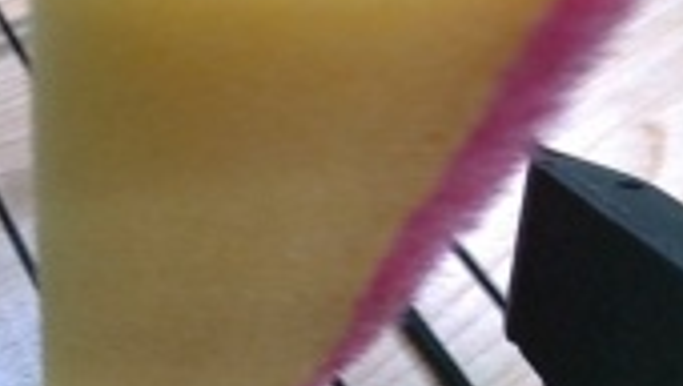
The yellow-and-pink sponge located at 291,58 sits 0.05 m from the camera.
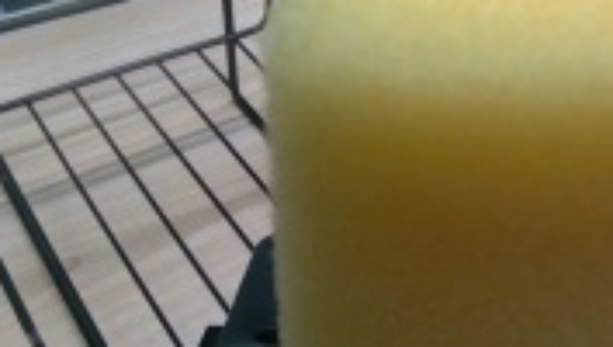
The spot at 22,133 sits 0.33 m from the camera.
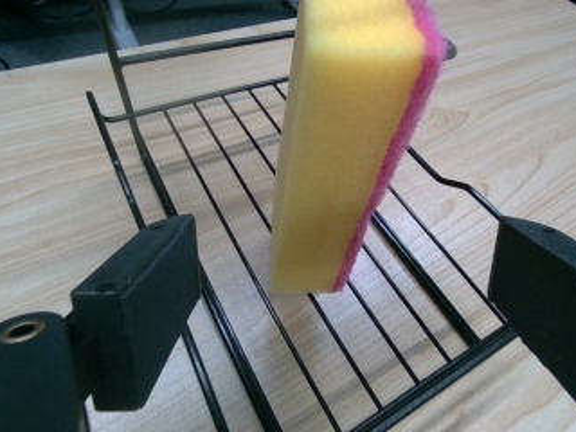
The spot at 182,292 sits 0.09 m from the camera.
